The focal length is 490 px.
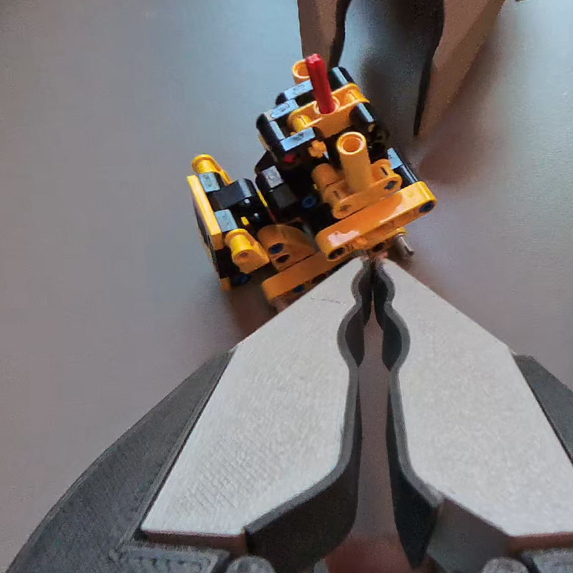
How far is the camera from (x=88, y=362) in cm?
19.6

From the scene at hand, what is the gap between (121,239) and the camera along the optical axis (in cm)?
21.6

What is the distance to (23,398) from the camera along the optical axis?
19.7 cm

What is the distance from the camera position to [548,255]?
0.521ft

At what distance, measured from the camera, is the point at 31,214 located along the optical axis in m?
0.235

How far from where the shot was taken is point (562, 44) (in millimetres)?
194

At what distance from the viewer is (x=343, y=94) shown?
0.472 ft
